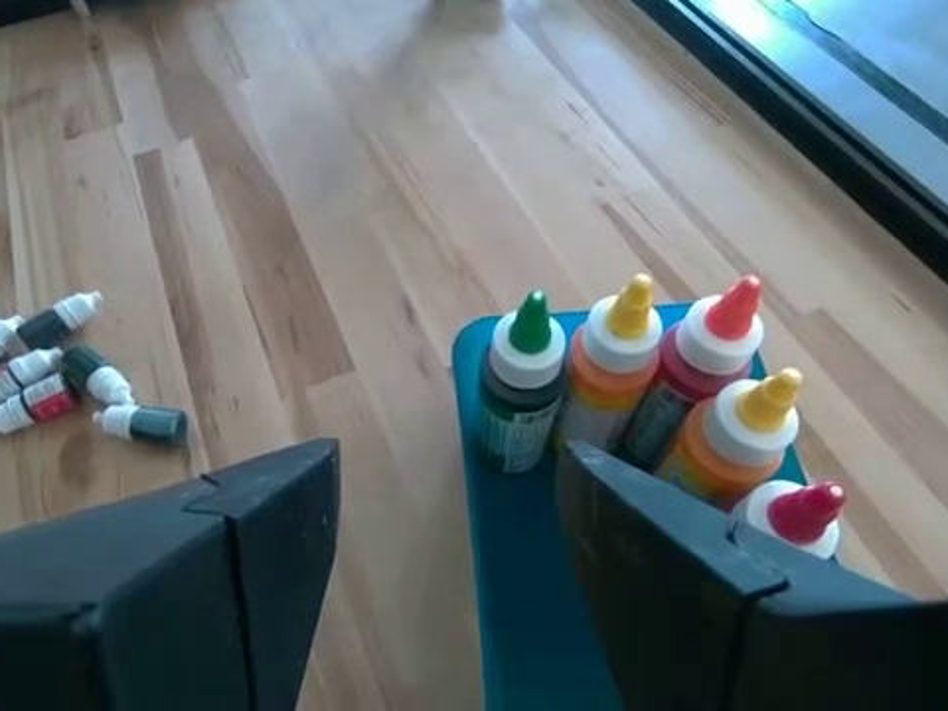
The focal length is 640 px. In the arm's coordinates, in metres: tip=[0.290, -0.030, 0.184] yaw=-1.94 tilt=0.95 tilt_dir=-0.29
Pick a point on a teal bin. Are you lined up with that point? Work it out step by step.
Teal bin: at (546, 670)
Where the gripper would land if lowered straight down: (476, 659)
Gap right in the image ≈ 0.029 m
Gap up in the image ≈ -0.005 m
Image right, in the arm's axes = (cos(yaw), sin(yaw)) = (cos(-1.94), sin(-1.94)) = (-0.361, -0.933)
Image up, in the arm's axes = (-sin(yaw), cos(yaw)) = (0.933, -0.361)
Move = gap right × image right + gap up × image up = 0.029 × (-0.361, -0.933) + (-0.005) × (0.933, -0.361) = (-0.015, -0.025) m
Goal = tip + move = (0.290, -0.030) + (-0.015, -0.025) = (0.275, -0.055) m
Length of the move = √((-0.015)² + (-0.025)²) = 0.029 m
Lined up (within 0.02 m)? 0.029 ≥ 0.02, so no
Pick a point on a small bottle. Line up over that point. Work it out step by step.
Small bottle: at (524, 378)
Where the gripper would land if lowered straight down: (476, 659)
Gap right in the image ≈ 0.025 m
Gap up in the image ≈ 0.083 m
Image right, in the arm's axes = (cos(yaw), sin(yaw)) = (cos(-1.94), sin(-1.94)) = (-0.361, -0.933)
Image up, in the arm's axes = (-sin(yaw), cos(yaw)) = (0.933, -0.361)
Move = gap right × image right + gap up × image up = 0.025 × (-0.361, -0.933) + 0.083 × (0.933, -0.361) = (0.068, -0.053) m
Goal = tip + move = (0.290, -0.030) + (0.068, -0.053) = (0.358, -0.083) m
Length of the move = √(0.068² + (-0.053)²) = 0.086 m
Lined up before moving (within 0.02 m)? 0.086 ≥ 0.02, so no
